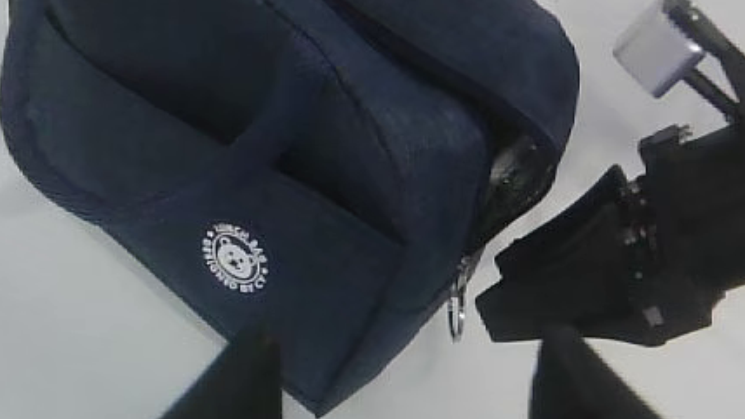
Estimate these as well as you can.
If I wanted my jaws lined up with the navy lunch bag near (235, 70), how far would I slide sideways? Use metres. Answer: 0.060 metres left
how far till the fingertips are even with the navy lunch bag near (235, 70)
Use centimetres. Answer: 19.7 centimetres
